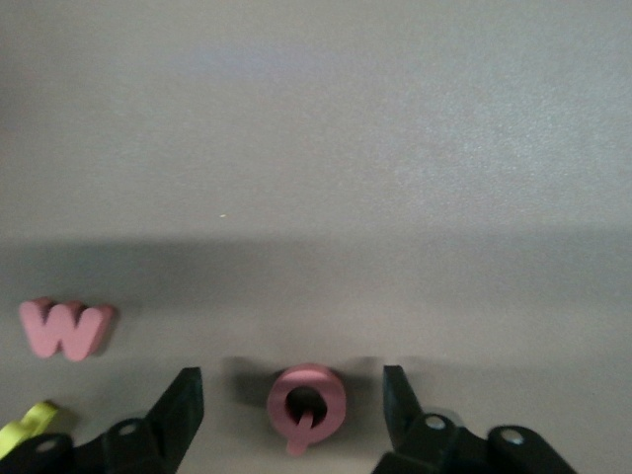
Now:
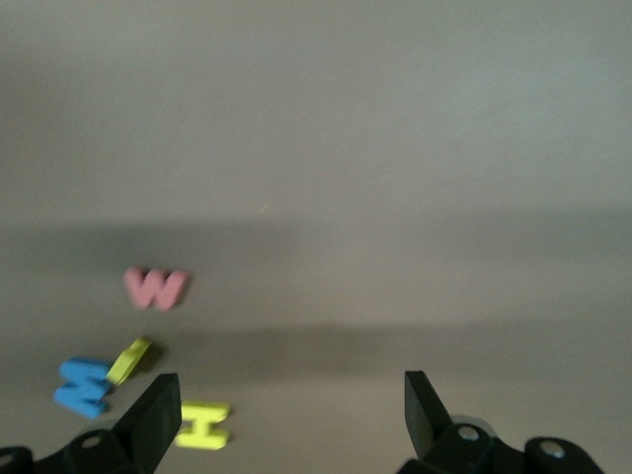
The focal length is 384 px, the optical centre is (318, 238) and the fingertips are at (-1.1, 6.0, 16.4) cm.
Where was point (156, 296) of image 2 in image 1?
[65, 341]
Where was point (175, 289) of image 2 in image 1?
[92, 331]
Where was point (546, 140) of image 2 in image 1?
out of view
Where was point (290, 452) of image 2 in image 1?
out of view
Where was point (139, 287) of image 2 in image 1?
[41, 328]
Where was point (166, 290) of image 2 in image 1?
[79, 333]
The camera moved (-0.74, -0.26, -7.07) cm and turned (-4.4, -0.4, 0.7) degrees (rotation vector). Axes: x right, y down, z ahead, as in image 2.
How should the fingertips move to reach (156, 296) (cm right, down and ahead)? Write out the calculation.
Match in image 1: (65, 341)
Lens distortion: small
Without the rotation = (65, 341) rotated by (4.4, 0.4, -0.7) degrees = (74, 313)
Shift in x = 74 − 156 = -82 px
Pixels from centre = 74 − 318 = -244 px
Depth = (focal length × move right − pixels from centre × move ahead) ÷ shift = (384 × (-0.74) − (-244) × (-7.07)) ÷ (-82) = (-284.16 − 1725.08) ÷ (-82) = -2009.24 ÷ (-82) = 24.5 cm
Right of the camera = (x − centre x) × depth ÷ focal length = (156 − 318) × 24.5 ÷ 384 = -10.3 cm
Down from the camera = (y − centre y) × depth ÷ focal length = (296 − 238) × 24.5 ÷ 384 = 3.7 cm
Offset = (right, down, depth) − fingertips = (-10.3, 3.7, 24.5) − (-1.1, 6.0, 16.4) = (-9.2, -2.3, 8.1) cm
Between the fingers? no
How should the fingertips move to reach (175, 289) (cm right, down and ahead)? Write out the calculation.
Match in image 1: (92, 331)
Lens distortion: small
Without the rotation = (92, 331) rotated by (4.4, 0.4, -0.7) degrees = (100, 303)
Shift in x = 100 − 175 = -75 px
Pixels from centre = 100 − 318 = -218 px
Depth = (focal length × move right − pixels from centre × move ahead) ÷ shift = (384 × (-0.74) − (-218) × (-7.07)) ÷ (-75) = (-284.16 − 1541.26) ÷ (-75) = -1825.42 ÷ (-75) = 24.3 cm
Right of the camera = (x − centre x) × depth ÷ focal length = (175 − 318) × 24.3 ÷ 384 = -9.0 cm
Down from the camera = (y − centre y) × depth ÷ focal length = (289 − 238) × 24.3 ÷ 384 = 3.2 cm
Offset = (right, down, depth) − fingertips = (-9.0, 3.2, 24.3) − (-1.1, 6.0, 16.4) = (-7.9, -2.8, 7.9) cm
Between the fingers? no
